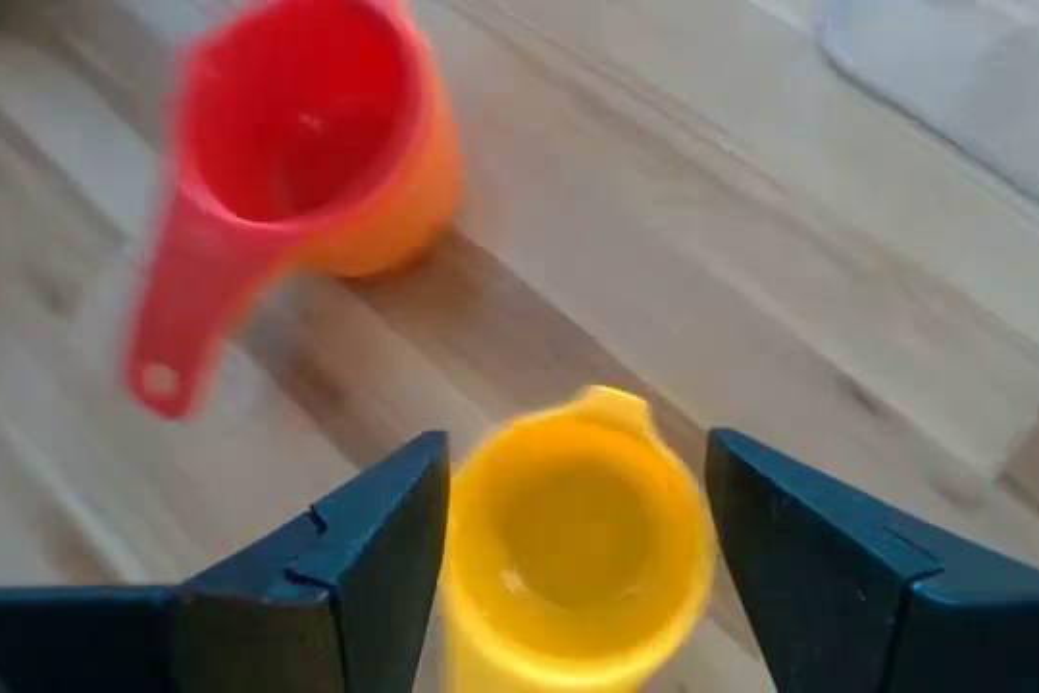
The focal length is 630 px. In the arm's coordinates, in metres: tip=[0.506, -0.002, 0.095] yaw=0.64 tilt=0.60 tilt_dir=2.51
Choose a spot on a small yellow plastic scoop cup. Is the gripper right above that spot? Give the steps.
Small yellow plastic scoop cup: pixel (570, 543)
Spot straight below the gripper: (614, 467)
Error right in the image: about -0.016 m
Error up in the image: about -0.023 m
Image right, in the arm's axes = (cos(yaw), sin(yaw)) = (cos(0.64), sin(0.64)) = (0.802, 0.597)
Image up, in the arm's axes = (-sin(yaw), cos(yaw)) = (-0.597, 0.802)
Move = error right * image right + error up * image up = -0.016 * (0.802, 0.597) + (-0.023) * (-0.597, 0.802) = (0.001, -0.028) m
Goal = tip + move = (0.506, -0.002) + (0.001, -0.028) = (0.507, -0.030) m
Distance to move = sqrt(0.001^2 + (-0.028)^2) = 0.028 m
Lined up (within 0.02 m)? 0.028 >= 0.02, so no
